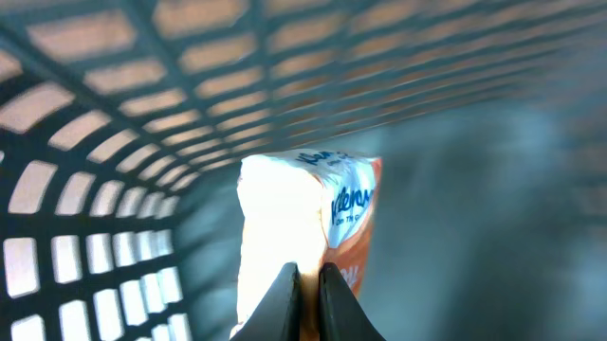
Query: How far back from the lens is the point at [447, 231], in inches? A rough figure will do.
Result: 11 in
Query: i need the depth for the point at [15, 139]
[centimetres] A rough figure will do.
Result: 12 cm
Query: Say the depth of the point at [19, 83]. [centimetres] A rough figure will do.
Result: 11 cm
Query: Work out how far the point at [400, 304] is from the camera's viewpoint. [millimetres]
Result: 262 mm
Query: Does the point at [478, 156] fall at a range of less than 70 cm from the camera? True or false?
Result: true
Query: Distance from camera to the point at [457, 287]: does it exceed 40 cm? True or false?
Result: false
